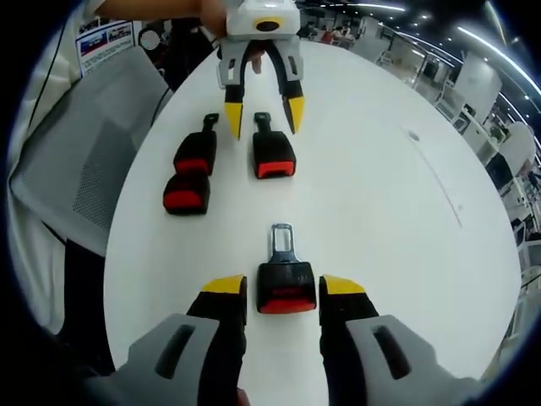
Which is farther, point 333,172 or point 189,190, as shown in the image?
point 333,172

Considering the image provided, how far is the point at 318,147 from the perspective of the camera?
0.271 meters

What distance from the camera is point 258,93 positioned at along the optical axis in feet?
1.154

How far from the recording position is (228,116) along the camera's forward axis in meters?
0.196

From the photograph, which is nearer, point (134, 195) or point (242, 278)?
point (242, 278)

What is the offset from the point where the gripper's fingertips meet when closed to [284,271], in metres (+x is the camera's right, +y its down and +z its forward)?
(0.004, -0.002, 0.018)

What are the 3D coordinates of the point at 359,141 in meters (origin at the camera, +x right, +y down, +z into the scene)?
(0.158, -0.109, 0.293)

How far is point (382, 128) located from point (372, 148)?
100 millimetres

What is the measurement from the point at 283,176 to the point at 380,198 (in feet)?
0.484

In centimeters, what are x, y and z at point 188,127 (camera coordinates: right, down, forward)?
(-15.5, -13.2, 27.8)

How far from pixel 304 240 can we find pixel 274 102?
0.933ft

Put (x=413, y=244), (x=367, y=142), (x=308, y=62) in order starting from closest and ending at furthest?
(x=413, y=244) < (x=367, y=142) < (x=308, y=62)

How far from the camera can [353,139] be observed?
294mm

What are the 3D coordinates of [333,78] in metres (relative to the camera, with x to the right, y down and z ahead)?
(0.182, -0.378, 0.436)

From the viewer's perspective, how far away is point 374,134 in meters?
0.313

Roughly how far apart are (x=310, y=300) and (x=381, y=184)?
0.211 m

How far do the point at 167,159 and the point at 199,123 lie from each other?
0.094 meters

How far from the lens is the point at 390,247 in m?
0.188

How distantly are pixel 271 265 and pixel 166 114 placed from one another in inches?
14.42

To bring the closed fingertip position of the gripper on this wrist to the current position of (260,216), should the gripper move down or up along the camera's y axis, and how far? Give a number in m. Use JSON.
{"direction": "up", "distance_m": 0.044}

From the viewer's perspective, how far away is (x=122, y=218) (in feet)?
0.570

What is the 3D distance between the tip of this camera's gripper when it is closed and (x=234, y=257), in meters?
0.062

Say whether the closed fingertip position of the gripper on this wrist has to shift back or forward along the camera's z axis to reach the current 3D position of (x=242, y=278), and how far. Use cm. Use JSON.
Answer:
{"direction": "back", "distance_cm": 2.3}

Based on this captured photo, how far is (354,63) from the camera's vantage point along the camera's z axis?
0.609m

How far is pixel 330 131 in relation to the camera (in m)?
0.296

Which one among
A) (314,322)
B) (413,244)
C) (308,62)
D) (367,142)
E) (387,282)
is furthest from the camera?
(308,62)

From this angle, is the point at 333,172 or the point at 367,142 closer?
the point at 333,172
